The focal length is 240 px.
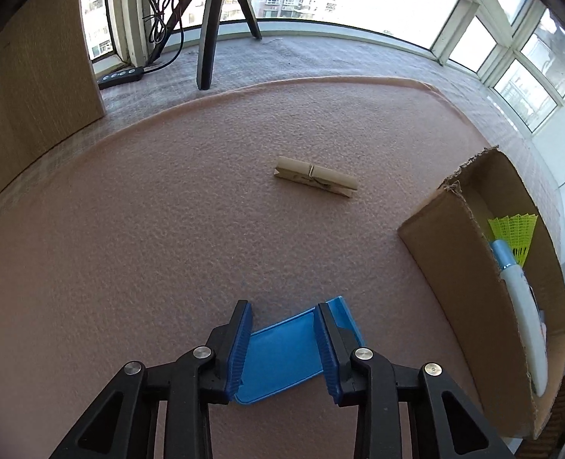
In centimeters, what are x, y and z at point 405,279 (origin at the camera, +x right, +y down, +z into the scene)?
(8.8, 3.4, 14.9)

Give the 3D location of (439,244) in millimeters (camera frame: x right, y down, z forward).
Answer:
(102, 8, 129)

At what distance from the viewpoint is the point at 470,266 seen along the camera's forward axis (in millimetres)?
109

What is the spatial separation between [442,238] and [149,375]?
169mm

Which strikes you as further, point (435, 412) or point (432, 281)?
point (432, 281)

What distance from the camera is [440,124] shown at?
0.885ft

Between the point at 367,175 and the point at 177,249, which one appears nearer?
the point at 177,249

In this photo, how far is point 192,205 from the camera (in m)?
0.148

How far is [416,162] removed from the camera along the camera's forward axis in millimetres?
209

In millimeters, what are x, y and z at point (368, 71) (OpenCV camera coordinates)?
(139, -263, 306)

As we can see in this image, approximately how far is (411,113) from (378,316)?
0.892ft

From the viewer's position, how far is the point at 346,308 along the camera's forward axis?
12.6 cm

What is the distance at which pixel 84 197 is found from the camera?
5.37 inches

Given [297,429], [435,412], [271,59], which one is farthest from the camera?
[271,59]

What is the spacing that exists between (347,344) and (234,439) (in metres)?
0.088

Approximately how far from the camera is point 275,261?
0.460 ft

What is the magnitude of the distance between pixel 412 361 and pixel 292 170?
156 millimetres

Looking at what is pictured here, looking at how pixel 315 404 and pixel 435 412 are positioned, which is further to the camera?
pixel 315 404

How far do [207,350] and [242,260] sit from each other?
0.218 feet

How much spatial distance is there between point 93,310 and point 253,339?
104 mm

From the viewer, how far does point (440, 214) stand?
0.395 feet

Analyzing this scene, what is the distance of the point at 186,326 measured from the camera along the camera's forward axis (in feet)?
0.378

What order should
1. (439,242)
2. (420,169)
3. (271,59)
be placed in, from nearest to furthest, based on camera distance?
1. (439,242)
2. (420,169)
3. (271,59)
